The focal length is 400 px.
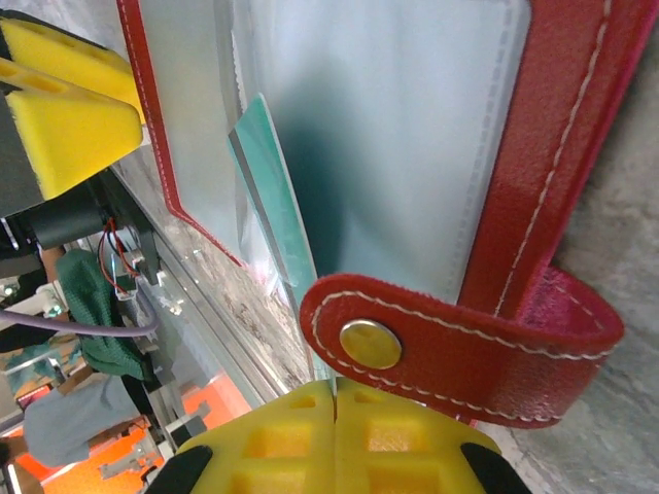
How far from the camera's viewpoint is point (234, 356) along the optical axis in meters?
0.250

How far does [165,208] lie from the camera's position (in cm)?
24.0

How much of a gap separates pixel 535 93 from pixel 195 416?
615mm

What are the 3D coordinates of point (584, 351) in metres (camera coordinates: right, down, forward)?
(0.032, 0.013, 0.051)

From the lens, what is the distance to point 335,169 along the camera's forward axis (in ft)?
0.318

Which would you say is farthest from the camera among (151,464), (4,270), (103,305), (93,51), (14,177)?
(151,464)

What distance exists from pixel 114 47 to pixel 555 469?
0.781 ft

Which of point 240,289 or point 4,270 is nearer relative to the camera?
point 240,289

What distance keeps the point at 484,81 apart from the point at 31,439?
2999 millimetres

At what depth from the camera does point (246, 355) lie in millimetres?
226

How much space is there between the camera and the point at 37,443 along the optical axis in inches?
88.99

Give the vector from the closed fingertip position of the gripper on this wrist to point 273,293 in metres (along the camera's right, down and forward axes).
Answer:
(-0.024, -0.017, 0.067)

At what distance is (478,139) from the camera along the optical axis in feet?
0.213

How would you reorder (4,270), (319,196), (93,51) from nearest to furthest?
(319,196) → (93,51) → (4,270)

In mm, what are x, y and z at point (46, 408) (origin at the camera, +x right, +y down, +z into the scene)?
(-1674, 947, 2346)

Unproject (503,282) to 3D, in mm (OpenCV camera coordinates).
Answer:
(30, 6, 69)

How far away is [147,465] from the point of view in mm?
2534

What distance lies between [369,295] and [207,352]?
28.1 cm

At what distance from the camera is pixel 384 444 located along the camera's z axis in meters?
0.072

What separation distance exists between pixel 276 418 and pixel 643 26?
7.6 cm

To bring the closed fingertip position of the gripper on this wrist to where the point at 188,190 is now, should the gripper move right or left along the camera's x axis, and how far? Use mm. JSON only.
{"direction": "left", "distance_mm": 62}

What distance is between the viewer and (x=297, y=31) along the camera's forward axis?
8.7cm

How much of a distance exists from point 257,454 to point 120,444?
3.066m

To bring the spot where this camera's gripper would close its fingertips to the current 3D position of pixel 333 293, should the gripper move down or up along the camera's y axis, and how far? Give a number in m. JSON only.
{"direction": "up", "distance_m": 0.029}

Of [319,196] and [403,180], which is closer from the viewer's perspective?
[403,180]

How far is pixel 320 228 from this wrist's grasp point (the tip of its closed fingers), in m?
0.044

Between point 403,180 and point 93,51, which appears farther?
point 93,51
